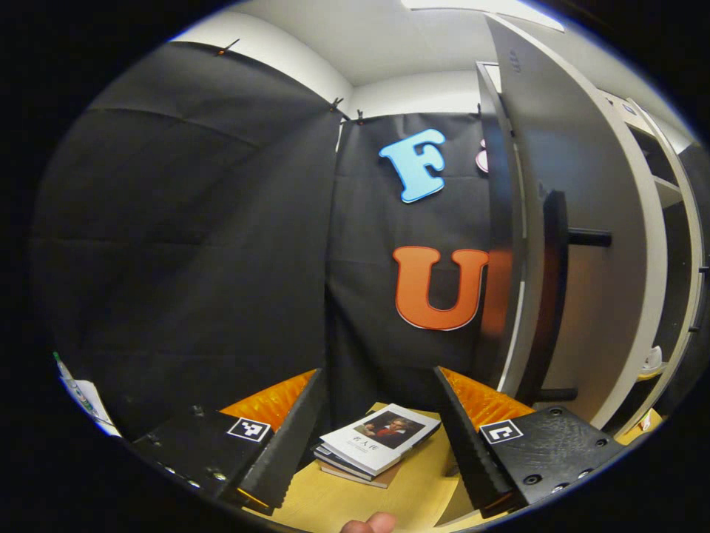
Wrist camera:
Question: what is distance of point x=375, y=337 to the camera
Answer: about 80.1 cm

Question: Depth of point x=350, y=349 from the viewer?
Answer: about 84.1 cm

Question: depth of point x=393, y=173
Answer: about 84.6 cm

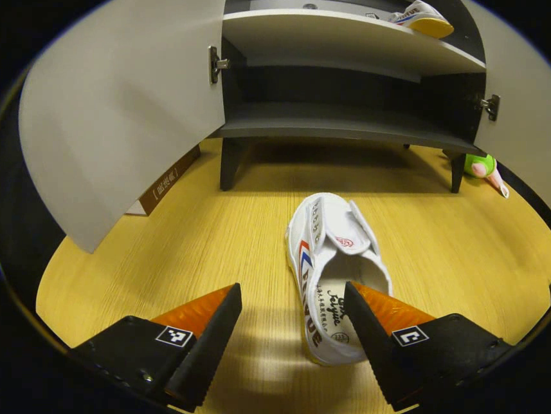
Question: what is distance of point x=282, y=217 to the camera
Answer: about 28.5 cm

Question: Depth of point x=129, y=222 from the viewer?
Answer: about 28.3 cm

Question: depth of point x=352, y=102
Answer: about 41.7 cm

